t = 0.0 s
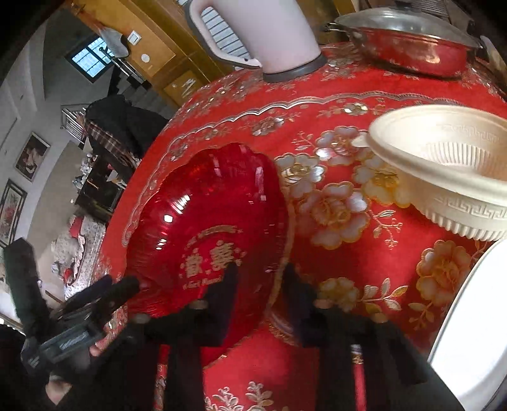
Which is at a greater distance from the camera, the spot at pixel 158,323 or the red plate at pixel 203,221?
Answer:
The red plate at pixel 203,221
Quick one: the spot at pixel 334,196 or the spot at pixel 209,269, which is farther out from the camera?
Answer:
The spot at pixel 209,269
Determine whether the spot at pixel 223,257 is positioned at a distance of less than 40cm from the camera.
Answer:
Yes
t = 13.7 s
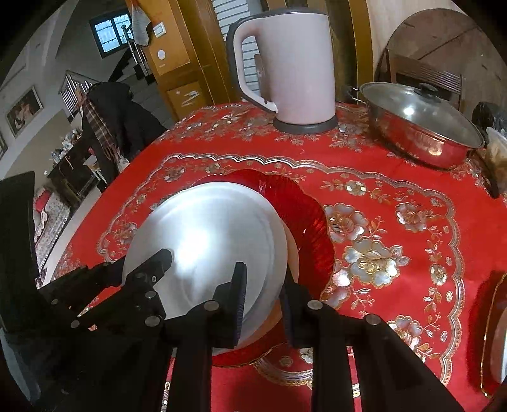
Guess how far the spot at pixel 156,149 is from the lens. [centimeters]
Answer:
46.2cm
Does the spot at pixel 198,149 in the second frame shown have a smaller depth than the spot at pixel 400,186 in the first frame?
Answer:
No
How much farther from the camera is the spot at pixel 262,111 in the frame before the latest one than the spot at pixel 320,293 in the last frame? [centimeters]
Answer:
14.0cm
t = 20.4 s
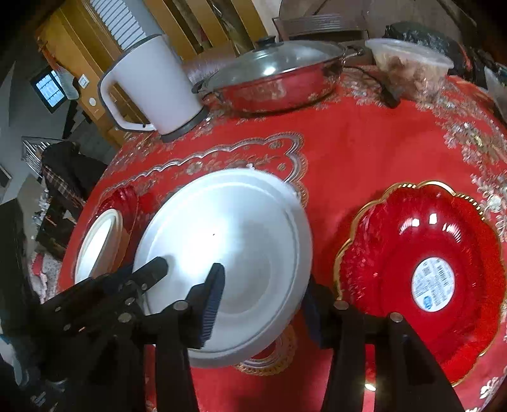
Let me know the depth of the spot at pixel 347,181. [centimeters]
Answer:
17.5cm
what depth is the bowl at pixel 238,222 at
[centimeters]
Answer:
16.6cm
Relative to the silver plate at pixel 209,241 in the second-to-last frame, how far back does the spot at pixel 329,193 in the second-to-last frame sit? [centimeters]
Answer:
7.1cm
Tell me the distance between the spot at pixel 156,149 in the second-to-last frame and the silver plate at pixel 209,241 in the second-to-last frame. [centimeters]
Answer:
43.4cm
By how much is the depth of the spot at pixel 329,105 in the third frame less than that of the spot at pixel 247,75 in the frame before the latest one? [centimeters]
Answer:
56.3cm
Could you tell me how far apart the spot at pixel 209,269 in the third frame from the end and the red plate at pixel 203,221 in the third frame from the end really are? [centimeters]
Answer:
5.5cm
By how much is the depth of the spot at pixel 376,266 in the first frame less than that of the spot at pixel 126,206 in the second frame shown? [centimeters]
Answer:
21.8cm
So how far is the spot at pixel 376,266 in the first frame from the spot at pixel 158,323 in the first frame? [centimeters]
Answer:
13.2cm
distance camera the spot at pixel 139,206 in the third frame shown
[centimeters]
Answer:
21.8cm
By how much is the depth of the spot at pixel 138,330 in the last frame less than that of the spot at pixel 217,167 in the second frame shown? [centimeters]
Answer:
26.6cm
